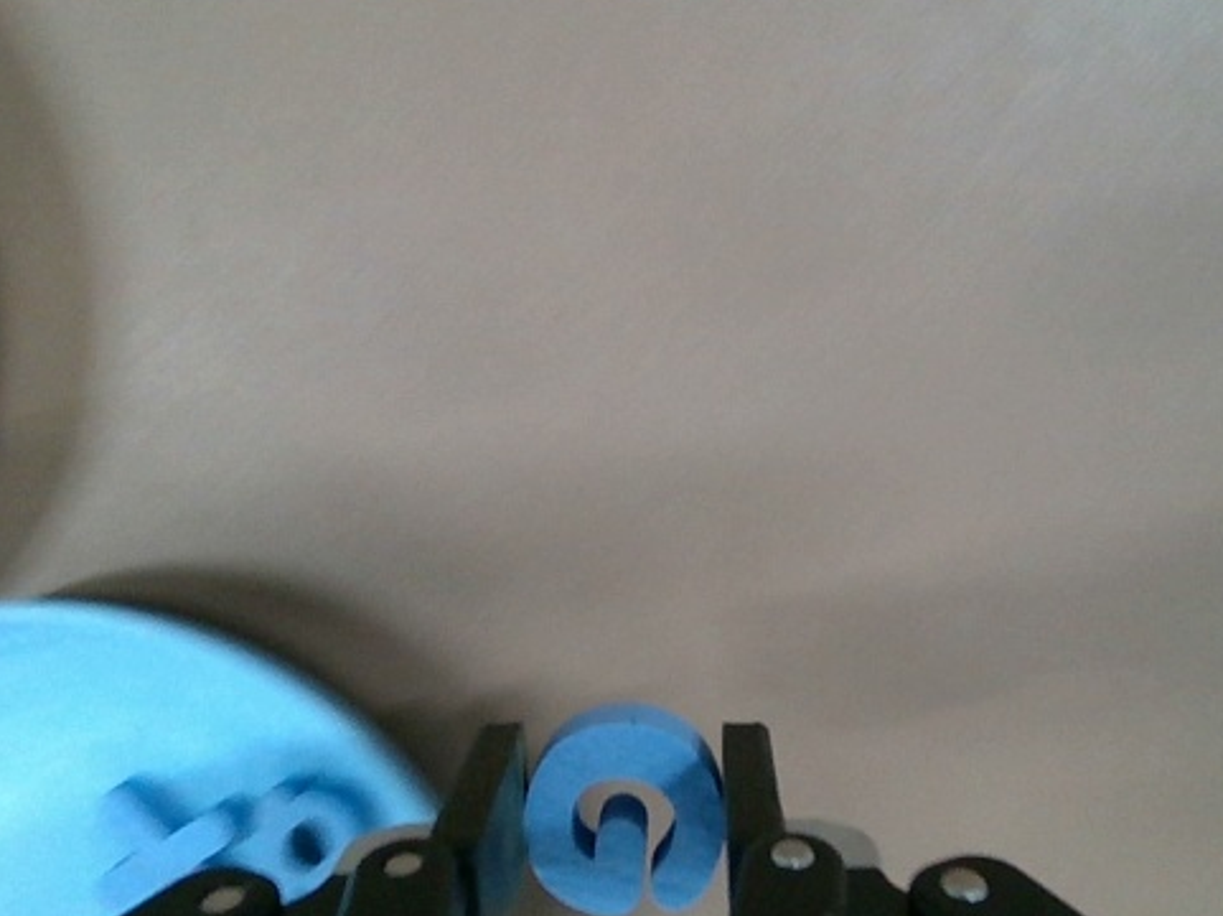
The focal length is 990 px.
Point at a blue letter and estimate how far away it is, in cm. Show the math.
Location: (568, 807)
Opposite edges: (625, 706), (625, 914)
Apparent size = 914 − 706 = 208 px
Actual size ≈ 3.2 cm
Distance = focal length × actual size ÷ apparent size = 990 × 3.2 ÷ 208 = 15.2 cm
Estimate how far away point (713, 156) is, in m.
0.206
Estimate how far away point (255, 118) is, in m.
0.213
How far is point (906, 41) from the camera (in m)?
0.200
